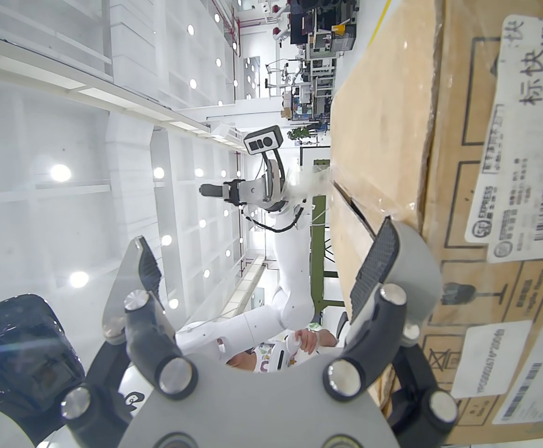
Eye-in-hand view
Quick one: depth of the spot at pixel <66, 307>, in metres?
2.829 m
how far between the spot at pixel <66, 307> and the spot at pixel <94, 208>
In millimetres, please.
1428 mm
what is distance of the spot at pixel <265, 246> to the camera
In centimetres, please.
697.4 cm
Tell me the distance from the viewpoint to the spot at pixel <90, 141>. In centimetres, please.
327.2 cm
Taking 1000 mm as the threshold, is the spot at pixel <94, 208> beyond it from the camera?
Yes
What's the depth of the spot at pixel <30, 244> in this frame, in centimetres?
249.9 cm
